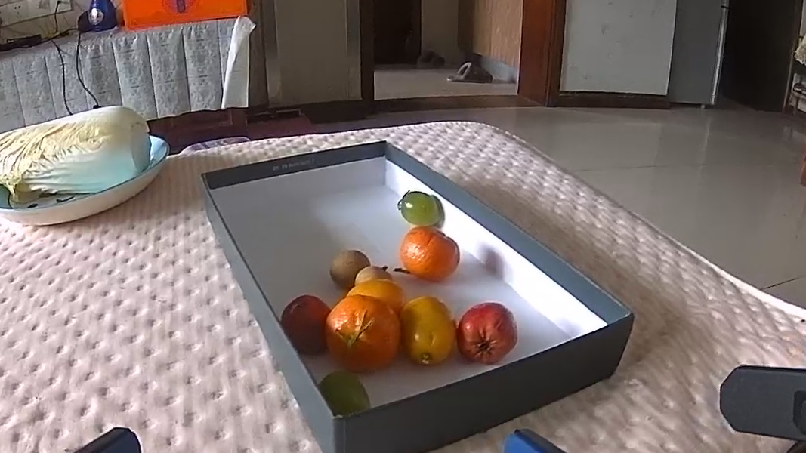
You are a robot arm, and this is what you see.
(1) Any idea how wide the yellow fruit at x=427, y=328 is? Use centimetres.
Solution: 2.8 cm.
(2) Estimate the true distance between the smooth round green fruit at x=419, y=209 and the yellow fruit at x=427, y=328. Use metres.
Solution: 0.167 m.
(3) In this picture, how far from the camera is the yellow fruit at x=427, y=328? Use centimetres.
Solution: 28.9 cm.
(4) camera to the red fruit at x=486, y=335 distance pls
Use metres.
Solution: 0.284 m.
